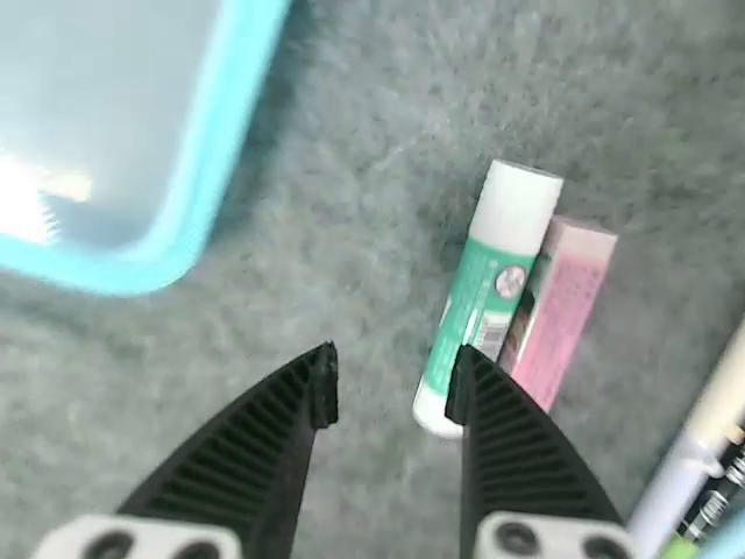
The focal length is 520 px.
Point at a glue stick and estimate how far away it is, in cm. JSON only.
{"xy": [489, 281], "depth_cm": 14.4}
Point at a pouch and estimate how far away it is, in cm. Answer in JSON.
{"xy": [227, 111], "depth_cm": 14.6}
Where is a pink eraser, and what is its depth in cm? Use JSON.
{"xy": [569, 297], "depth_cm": 15.2}
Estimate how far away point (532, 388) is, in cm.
16.0
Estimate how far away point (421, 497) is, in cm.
19.1
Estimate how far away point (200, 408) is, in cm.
17.7
